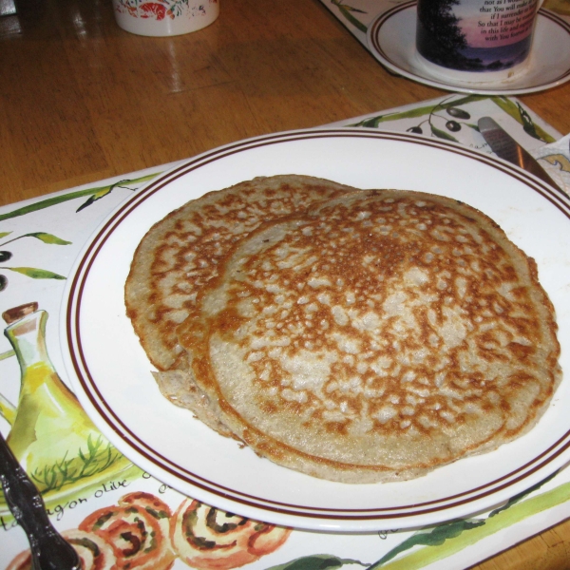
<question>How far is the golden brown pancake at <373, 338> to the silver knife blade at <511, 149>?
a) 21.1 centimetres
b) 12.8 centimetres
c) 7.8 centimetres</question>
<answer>a</answer>
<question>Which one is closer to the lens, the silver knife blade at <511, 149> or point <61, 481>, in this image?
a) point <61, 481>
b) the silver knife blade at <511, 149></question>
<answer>a</answer>
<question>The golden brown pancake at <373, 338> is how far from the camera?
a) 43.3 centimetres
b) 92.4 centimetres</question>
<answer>a</answer>
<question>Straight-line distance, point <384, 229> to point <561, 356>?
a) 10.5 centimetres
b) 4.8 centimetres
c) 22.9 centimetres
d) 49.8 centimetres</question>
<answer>a</answer>
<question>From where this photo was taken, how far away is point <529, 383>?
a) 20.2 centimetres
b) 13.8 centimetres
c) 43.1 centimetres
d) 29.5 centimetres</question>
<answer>c</answer>
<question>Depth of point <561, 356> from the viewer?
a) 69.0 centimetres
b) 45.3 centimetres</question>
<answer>b</answer>
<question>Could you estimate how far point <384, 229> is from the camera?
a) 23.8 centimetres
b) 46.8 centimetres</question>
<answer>b</answer>
